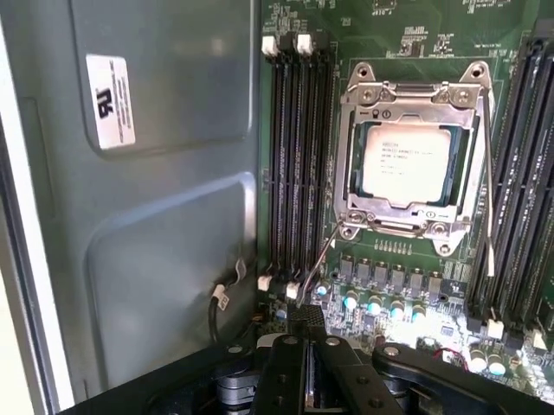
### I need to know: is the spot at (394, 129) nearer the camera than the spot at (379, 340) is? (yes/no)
yes

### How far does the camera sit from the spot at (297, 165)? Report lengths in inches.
8.4 inches

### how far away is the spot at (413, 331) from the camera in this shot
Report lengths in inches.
8.4 inches

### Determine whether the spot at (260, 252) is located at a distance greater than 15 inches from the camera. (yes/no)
no

